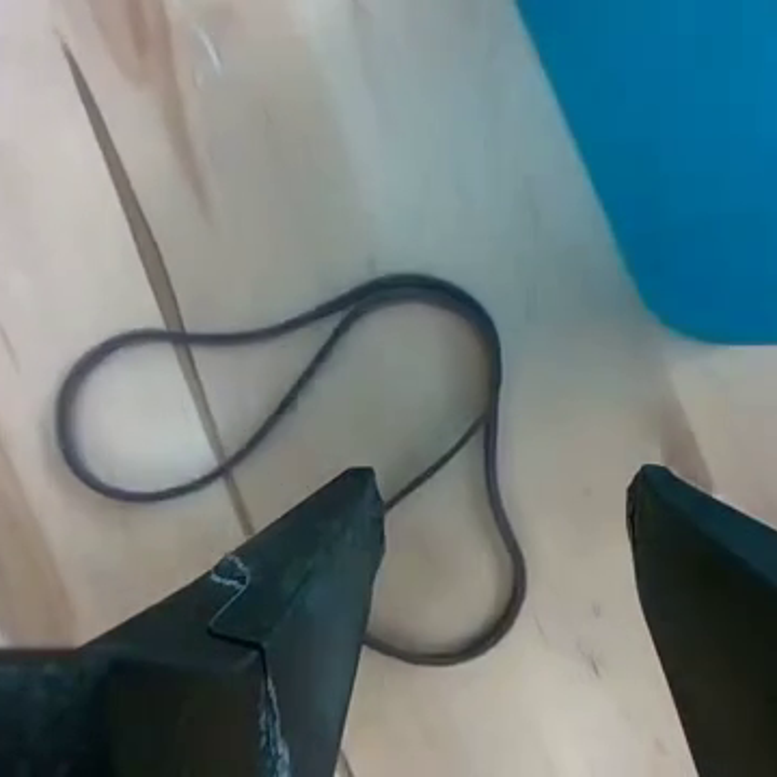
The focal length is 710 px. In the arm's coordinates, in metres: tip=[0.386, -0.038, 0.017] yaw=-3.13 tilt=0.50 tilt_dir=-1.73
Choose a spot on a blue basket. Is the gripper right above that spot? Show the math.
Blue basket: pixel (715, 139)
Where the gripper would land: (494, 496)
Gap right in the image ≈ 0.023 m
Gap up in the image ≈ 0.049 m
Image right, in the arm's axes = (cos(yaw), sin(yaw)) = (cos(-3.13), sin(-3.13)) = (-1.000, -0.012)
Image up, in the arm's axes = (-sin(yaw), cos(yaw)) = (0.012, -1.000)
Move = gap right · image right + gap up · image up = 0.023 · (-1.000, -0.012) + 0.049 · (0.012, -1.000) = (-0.022, -0.049) m
Goal = tip + move = (0.386, -0.038) + (-0.022, -0.049) = (0.364, -0.087) m
Distance to move = √((-0.022)² + (-0.049)²) = 0.054 m
Lined up (within 0.02 m)? 0.054 ≥ 0.02, so no
